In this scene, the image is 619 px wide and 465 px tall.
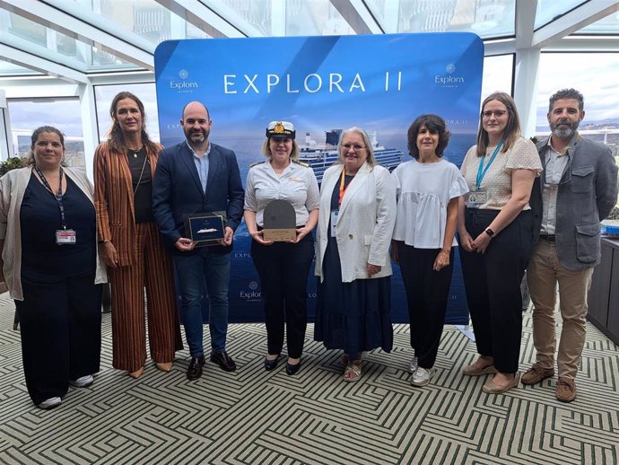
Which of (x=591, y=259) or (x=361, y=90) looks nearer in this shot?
(x=591, y=259)

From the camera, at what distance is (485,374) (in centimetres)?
278

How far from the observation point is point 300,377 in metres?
2.81

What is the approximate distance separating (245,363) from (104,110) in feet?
19.2

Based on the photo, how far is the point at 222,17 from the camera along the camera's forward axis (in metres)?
4.83

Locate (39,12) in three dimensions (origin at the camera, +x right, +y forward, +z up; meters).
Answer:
(-2.71, 4.20, 2.21)

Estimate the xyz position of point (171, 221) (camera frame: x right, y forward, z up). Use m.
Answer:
(-0.84, 2.55, 0.07)

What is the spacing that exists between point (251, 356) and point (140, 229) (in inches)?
49.4

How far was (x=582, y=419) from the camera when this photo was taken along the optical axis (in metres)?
2.27

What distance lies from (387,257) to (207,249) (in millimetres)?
1140

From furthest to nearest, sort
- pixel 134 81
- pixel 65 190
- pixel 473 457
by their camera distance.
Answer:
pixel 134 81 > pixel 65 190 > pixel 473 457

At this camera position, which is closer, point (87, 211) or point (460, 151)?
point (87, 211)

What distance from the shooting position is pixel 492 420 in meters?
2.28

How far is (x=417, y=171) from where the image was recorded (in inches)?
97.7

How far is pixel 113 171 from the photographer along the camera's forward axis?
99.9 inches

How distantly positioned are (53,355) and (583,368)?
3427 mm

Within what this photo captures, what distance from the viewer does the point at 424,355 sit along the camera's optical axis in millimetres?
2650

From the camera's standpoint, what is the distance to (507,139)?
92.0 inches

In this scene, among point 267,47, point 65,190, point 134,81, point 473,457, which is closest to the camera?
point 473,457

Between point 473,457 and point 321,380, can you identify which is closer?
point 473,457

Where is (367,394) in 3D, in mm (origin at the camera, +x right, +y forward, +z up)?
(356, 2576, -997)

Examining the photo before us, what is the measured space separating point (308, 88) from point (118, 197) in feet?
5.17

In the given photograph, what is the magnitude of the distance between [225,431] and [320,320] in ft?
2.91
